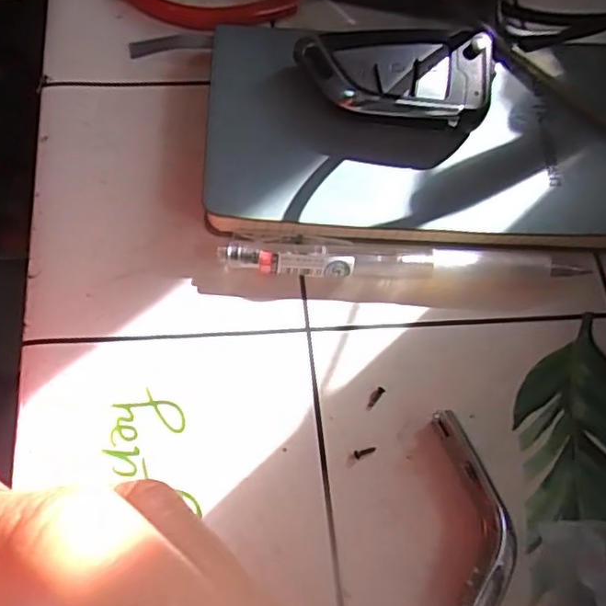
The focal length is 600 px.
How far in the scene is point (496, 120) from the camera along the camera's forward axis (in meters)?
0.261

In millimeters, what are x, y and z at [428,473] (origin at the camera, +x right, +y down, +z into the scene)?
(43, 59, 208)

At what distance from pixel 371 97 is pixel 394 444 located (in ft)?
0.438

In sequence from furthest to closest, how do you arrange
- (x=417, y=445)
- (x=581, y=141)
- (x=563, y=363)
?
1. (x=581, y=141)
2. (x=563, y=363)
3. (x=417, y=445)

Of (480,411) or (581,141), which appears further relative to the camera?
(581,141)

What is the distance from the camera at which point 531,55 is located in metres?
0.277

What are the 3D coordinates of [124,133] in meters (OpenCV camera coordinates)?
(-0.075, -0.071, 0.256)

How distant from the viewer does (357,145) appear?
24.5 cm

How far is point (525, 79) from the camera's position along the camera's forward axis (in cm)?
27.2

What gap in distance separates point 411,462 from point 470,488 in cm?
2.1

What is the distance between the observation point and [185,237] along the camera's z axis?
9.23 inches

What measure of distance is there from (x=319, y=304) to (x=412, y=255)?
0.041 meters

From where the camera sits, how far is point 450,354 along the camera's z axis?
0.758ft

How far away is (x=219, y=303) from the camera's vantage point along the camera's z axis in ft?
0.741

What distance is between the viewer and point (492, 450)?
215mm

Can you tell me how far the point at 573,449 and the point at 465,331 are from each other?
5.6 centimetres

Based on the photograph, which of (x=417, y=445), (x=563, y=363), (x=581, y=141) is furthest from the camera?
(x=581, y=141)

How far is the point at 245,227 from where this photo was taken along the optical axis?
235mm

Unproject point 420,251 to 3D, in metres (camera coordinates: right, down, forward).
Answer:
(0.044, -0.019, 0.238)

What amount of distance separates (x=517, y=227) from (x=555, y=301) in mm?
32

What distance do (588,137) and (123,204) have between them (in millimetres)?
191

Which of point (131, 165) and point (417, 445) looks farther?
point (131, 165)

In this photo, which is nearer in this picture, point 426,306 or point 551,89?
point 426,306
